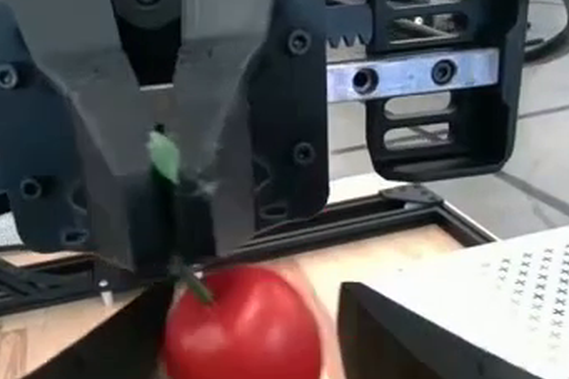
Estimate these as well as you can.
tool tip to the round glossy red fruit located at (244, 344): 28 millimetres
